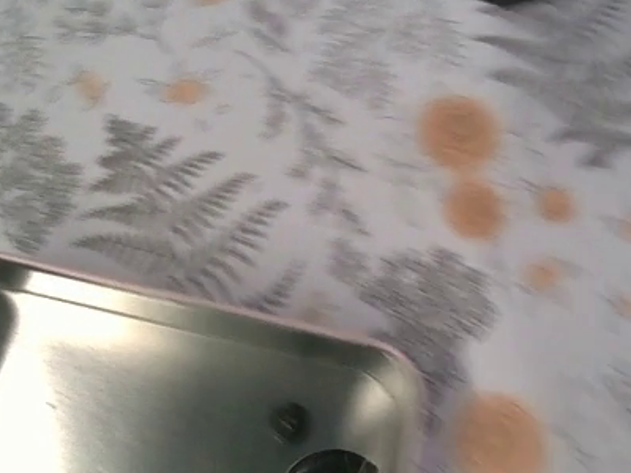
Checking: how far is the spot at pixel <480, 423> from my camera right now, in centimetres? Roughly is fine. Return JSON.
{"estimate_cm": 28}
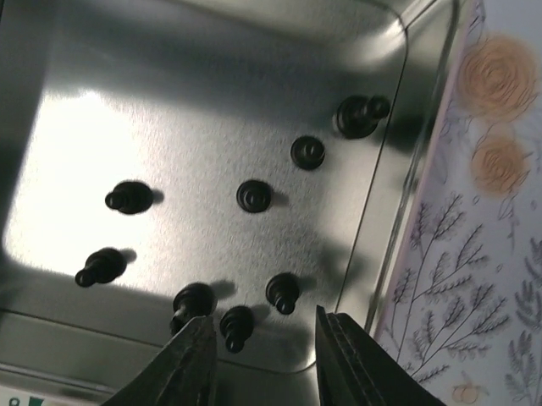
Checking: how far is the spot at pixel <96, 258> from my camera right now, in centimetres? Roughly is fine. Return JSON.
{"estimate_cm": 16}
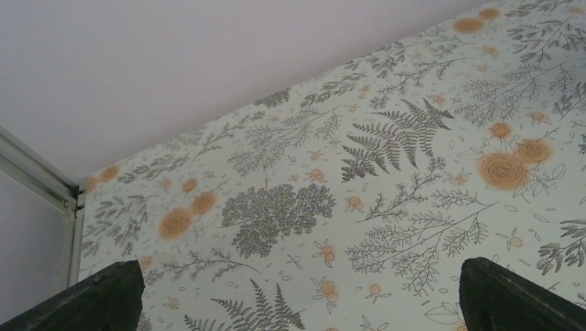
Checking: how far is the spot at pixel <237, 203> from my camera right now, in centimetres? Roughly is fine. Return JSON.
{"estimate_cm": 40}
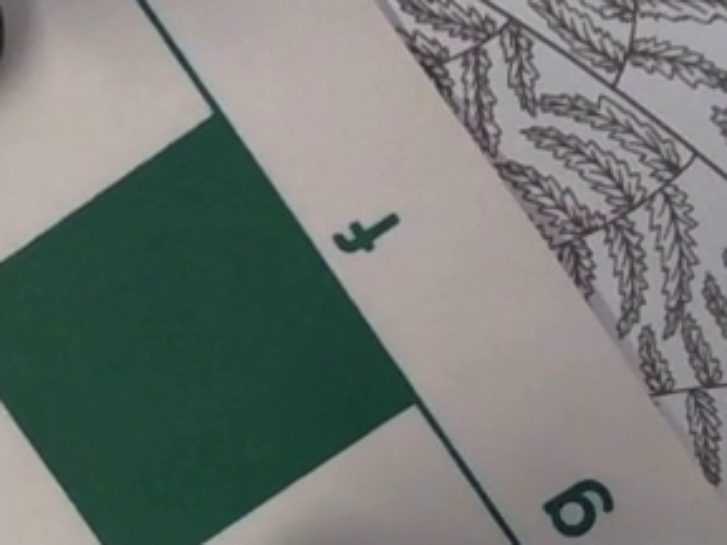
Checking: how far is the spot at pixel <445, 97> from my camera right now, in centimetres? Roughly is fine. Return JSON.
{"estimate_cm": 12}
